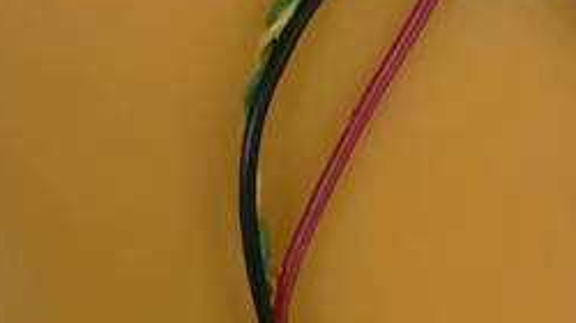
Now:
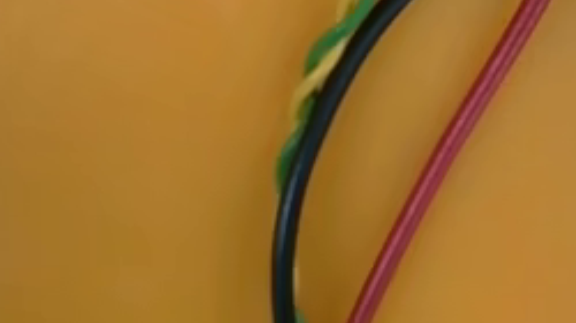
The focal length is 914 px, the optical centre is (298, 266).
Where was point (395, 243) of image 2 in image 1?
[335, 162]
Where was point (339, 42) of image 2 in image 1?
[292, 3]
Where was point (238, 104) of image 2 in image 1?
[214, 51]
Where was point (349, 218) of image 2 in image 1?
[300, 141]
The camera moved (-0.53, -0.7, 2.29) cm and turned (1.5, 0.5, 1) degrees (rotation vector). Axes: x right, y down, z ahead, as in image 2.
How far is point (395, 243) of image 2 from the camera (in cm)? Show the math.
In image 1: (335, 162)
Lens distortion: small
With the camera's turn undone = (335, 162) rotated by (-1.5, -0.5, -1) degrees = (325, 186)
Shift in x = 325 - 395 = -70 px
Pixels from centre = 325 - 298 = 27 px
Depth = (focal length × move right - pixels from centre × move ahead) / shift = (914 × (-0.53) - 27 × 2.29) / (-70) = (-484.42 - 61.83) / (-70) = -546.25 / (-70) = 7.8 cm
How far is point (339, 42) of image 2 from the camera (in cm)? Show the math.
In image 1: (292, 3)
Lens distortion: small
With the camera's turn undone = (292, 3) rotated by (-1.5, -0.5, -1) degrees = (280, 29)
Shift in x = 280 - 339 = -59 px
Pixels from centre = 280 - 298 = -18 px
Depth = (focal length × move right - pixels from centre × move ahead) / shift = (914 × (-0.53) - (-18) × 2.29) / (-59) = (-484.42 - (-41.22)) / (-59) = -443.2 / (-59) = 7.5 cm
